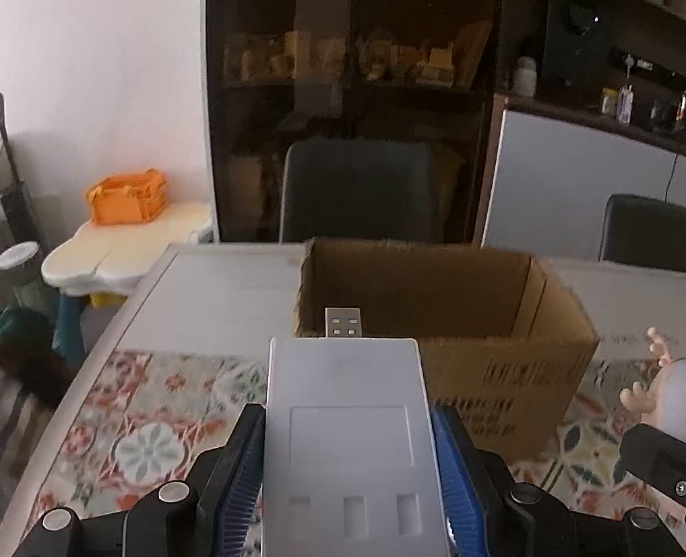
Quick one: depth of pixel (142, 89)? Tell me briefly.

About 1.395 m.

What's the depth to pixel (641, 375)? Tell me briefly.

Somewhere near 0.449 m.

Depth-wise, pixel (567, 24) or pixel (461, 332): which comes first? Tell me briefly.

Should be pixel (461, 332).

How far are pixel (567, 24) and pixel (641, 375) from each other? Tell me briefly.

Roughly 1.327 m in a straight line.

What's the camera depth reading for pixel (7, 192)? Tell me briefly.

It's roughly 1.303 m from the lens.

